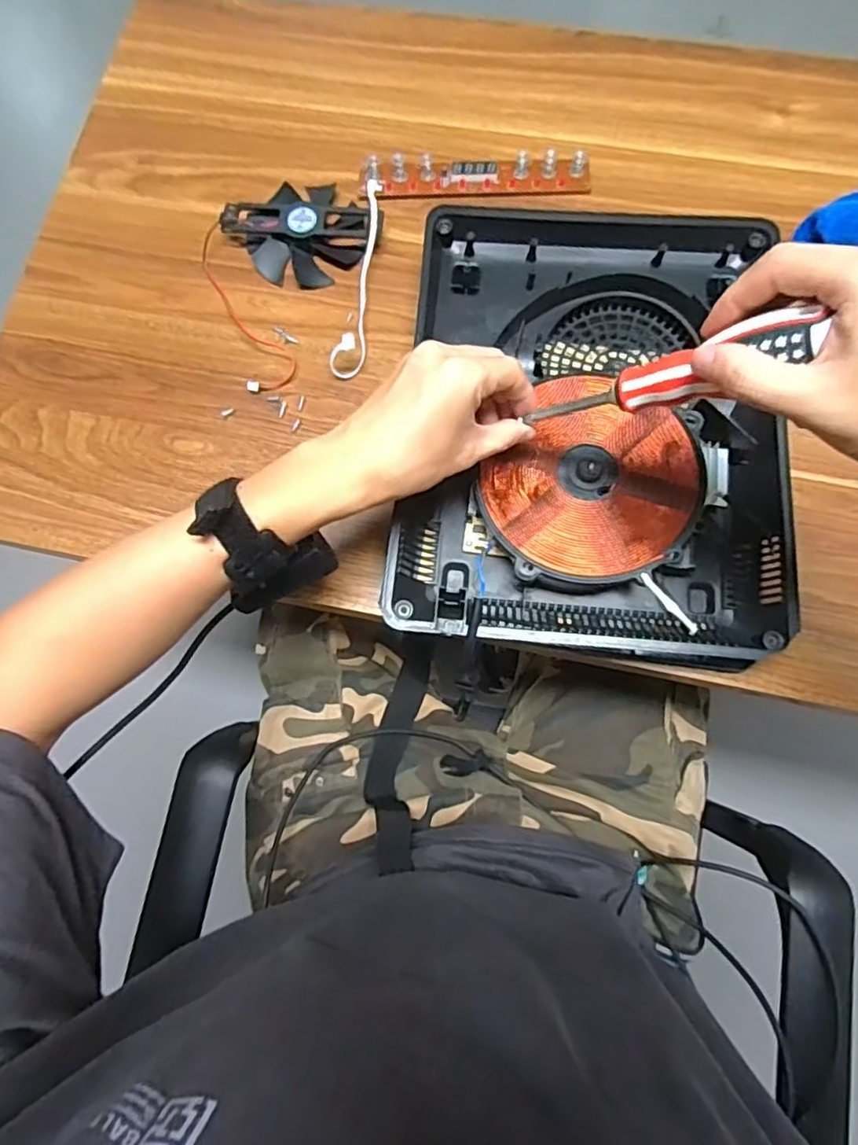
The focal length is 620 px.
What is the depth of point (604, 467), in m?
0.43
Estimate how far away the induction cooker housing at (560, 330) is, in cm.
47.3
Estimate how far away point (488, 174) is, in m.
0.55
